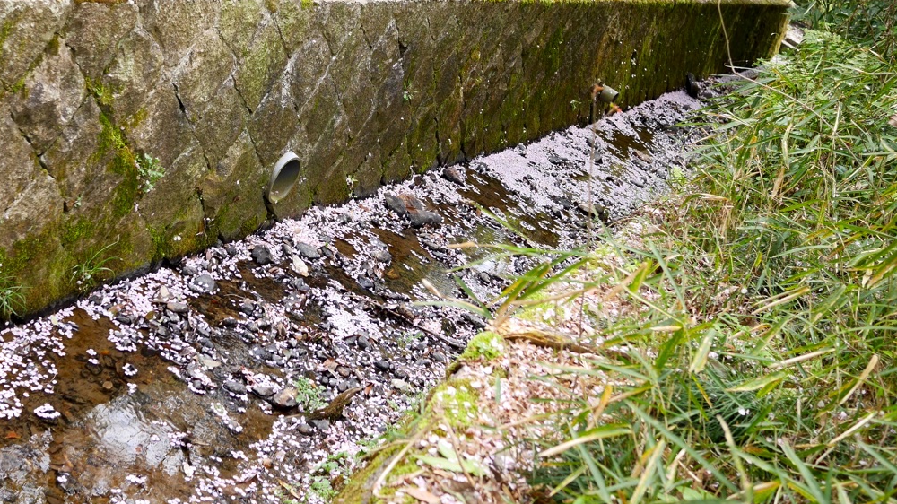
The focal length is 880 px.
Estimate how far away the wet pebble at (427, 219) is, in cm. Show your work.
Edges: (407, 218), (442, 217)
Actual size ≈ 23.7 cm
Size in pixels = √((442 − 407)² + (218 − 217)²) = 35 px
Distance from the camera = focal length × actual size ÷ size in pixels = 880 × 23.7 ÷ 35 = 595.9 cm
